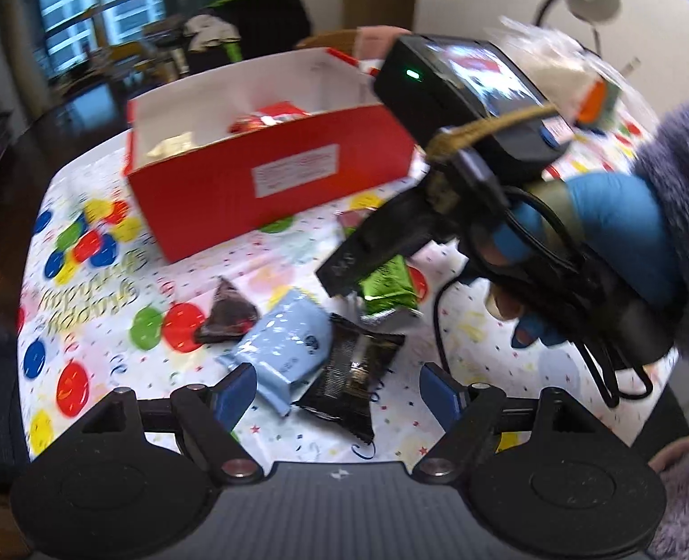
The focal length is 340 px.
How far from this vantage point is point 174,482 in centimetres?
4.9

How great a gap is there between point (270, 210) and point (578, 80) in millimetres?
539

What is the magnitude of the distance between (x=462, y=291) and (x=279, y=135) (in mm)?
203

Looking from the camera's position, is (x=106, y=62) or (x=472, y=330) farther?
(x=106, y=62)

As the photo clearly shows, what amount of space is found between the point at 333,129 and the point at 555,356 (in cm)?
27.5

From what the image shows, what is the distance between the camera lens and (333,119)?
262mm

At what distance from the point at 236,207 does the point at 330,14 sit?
2276 millimetres

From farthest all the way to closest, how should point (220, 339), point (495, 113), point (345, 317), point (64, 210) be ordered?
point (64, 210) > point (345, 317) > point (220, 339) > point (495, 113)

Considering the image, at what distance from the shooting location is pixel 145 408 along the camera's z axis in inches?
3.30

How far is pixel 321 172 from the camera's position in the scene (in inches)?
12.06

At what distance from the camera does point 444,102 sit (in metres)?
0.115

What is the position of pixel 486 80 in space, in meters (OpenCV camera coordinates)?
(0.063, -0.088, 0.120)

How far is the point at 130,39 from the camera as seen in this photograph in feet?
9.258

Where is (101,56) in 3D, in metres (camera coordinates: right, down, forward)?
(-2.463, -2.322, 2.160)

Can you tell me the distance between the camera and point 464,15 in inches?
34.94

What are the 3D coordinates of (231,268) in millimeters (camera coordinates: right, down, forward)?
(-101, -11, 290)

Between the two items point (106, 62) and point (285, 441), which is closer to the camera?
point (285, 441)

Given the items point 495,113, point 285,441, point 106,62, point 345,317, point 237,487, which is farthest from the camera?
point 106,62

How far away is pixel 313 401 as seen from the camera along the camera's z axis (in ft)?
0.664

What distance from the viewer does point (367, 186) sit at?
35.7cm

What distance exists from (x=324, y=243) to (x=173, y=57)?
1911mm

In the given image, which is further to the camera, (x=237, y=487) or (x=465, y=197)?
(x=465, y=197)
